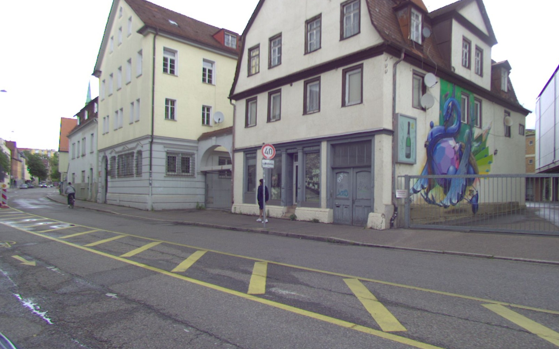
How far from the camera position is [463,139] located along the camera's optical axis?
16780 millimetres

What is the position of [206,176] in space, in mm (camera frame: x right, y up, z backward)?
(-4920, -122, -23791)

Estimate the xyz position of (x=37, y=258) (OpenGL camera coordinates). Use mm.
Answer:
(-4859, -1647, -7145)

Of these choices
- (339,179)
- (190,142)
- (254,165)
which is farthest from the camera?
(190,142)

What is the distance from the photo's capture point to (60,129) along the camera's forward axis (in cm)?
6082

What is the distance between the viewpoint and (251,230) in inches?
513

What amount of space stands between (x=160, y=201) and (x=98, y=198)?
1132cm

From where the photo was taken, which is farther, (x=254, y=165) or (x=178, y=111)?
(x=178, y=111)

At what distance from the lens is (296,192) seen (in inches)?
673

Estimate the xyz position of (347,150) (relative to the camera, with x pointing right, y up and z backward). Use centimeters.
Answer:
(309, 107, -1568)

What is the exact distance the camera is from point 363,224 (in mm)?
13496

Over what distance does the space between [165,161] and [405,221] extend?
15.6m

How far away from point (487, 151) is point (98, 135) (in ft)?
96.3

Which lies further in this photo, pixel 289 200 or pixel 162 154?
pixel 162 154

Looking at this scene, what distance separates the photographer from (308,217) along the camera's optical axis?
50.0ft

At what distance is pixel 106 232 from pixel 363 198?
9.17 meters

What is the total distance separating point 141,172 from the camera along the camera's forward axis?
23.4 metres

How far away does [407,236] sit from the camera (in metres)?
10.7

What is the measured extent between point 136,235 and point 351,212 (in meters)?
7.95

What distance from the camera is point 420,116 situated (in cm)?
1437

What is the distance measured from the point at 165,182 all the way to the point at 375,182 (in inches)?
568

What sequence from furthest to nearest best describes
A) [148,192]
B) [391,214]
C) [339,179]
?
[148,192]
[339,179]
[391,214]

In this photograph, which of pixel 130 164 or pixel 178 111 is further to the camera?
pixel 130 164
